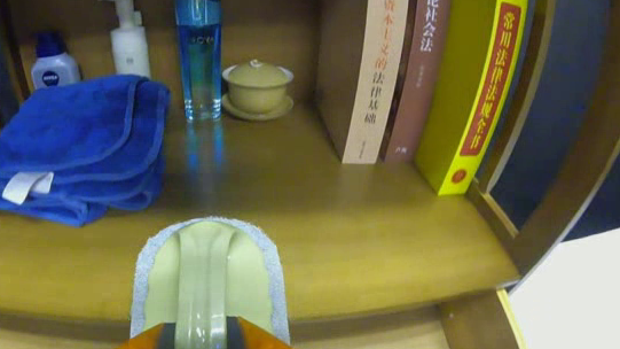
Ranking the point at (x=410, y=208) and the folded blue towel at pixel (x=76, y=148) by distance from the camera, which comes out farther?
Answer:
point at (x=410, y=208)
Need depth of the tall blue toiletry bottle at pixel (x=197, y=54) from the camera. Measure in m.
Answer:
0.396
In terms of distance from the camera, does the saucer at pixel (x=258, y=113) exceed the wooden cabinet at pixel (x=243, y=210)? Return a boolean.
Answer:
true
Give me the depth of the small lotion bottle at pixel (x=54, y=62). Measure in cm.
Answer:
36.3
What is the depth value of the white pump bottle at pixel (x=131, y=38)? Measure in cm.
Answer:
37.8
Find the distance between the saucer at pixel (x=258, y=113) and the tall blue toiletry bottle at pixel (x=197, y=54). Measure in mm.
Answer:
108
